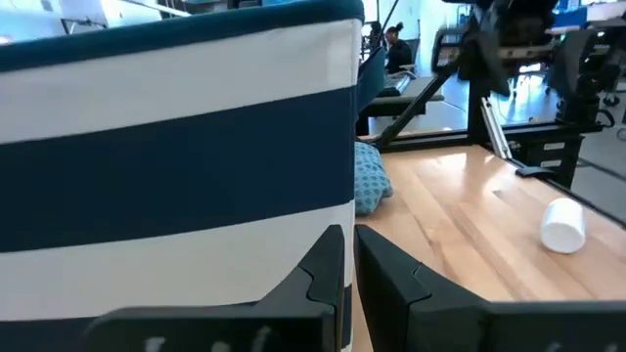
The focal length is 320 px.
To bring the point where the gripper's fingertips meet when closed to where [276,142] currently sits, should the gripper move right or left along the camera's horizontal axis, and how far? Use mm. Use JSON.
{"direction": "left", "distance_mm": 29}

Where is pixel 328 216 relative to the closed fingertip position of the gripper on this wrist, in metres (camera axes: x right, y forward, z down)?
(-0.003, 0.062, 0.001)

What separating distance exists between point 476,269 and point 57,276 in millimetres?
372

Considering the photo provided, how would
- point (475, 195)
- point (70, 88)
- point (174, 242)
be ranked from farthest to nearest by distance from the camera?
point (475, 195) → point (174, 242) → point (70, 88)

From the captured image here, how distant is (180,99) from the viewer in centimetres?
14.5

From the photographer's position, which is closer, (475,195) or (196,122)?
(196,122)

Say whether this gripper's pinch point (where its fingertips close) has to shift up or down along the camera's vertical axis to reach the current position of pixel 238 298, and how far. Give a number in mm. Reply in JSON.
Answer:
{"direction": "down", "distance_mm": 53}

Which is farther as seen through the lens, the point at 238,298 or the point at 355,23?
the point at 238,298

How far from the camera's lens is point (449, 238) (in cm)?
41.1

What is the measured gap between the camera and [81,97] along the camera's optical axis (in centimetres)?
13.9

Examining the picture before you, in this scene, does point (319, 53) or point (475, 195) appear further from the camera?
point (475, 195)

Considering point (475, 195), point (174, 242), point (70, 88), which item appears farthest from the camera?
point (475, 195)

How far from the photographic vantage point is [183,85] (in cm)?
14.2

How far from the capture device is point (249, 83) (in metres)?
0.144

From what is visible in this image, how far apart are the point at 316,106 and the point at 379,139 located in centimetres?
64.4

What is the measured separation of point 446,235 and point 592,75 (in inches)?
23.32

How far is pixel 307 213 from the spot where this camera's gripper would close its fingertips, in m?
0.063

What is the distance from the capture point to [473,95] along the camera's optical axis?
71.7 centimetres

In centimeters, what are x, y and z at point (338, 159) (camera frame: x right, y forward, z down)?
(1.2, 16.1, -1.0)

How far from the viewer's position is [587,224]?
40.3cm

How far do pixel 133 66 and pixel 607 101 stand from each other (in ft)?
3.077

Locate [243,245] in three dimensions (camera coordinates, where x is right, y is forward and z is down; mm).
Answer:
(-41, 177, 37)

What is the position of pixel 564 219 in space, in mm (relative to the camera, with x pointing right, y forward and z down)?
(280, 352, 44)

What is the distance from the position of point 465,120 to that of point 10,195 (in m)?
0.885

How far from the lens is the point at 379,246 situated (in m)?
0.086

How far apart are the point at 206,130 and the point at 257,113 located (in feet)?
0.085

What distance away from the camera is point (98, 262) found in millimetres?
178
